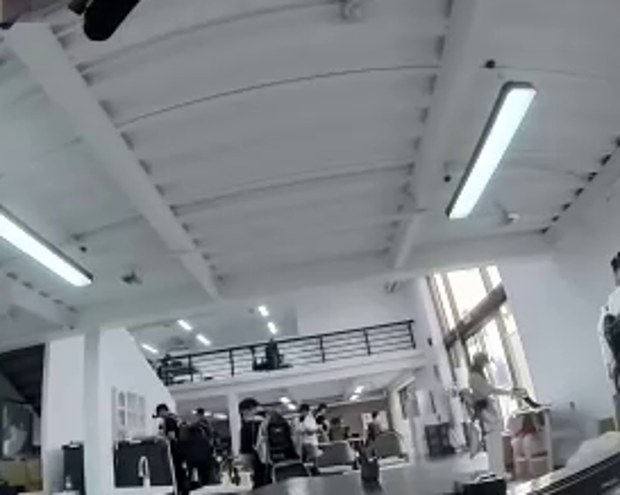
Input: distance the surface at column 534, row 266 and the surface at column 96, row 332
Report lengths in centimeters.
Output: 545 cm
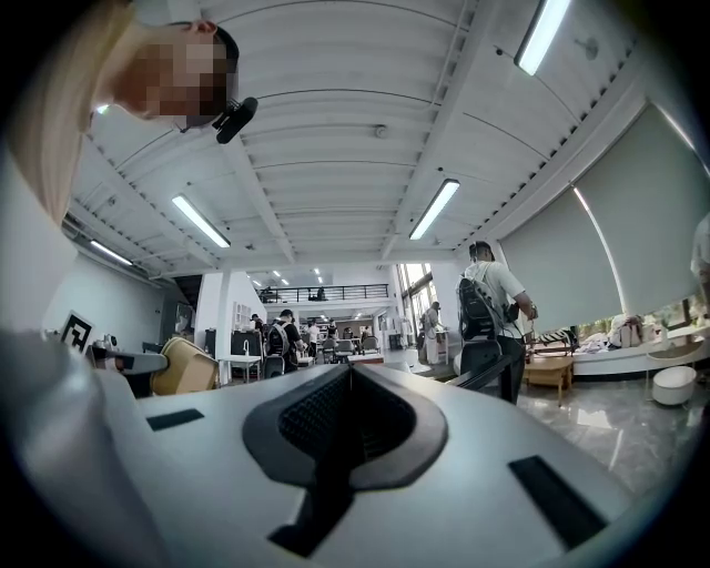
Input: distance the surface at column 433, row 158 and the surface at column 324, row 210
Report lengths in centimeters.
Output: 165 cm
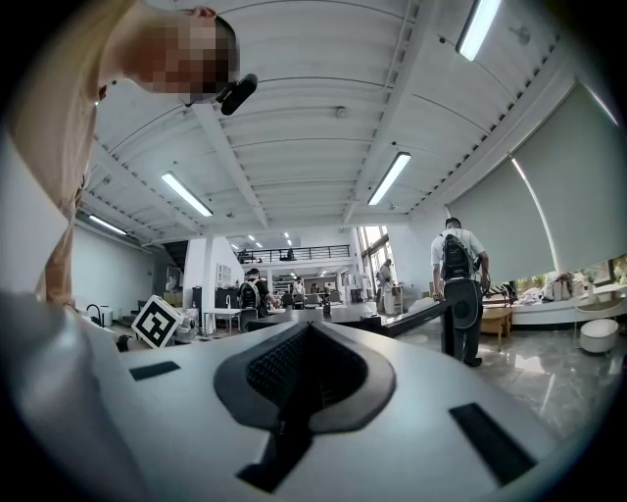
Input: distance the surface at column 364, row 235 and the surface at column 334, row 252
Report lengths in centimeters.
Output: 132 cm
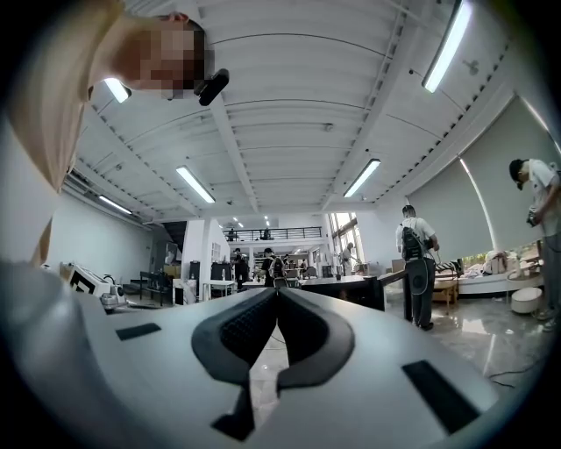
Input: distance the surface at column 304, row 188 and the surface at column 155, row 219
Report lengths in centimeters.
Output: 527 cm
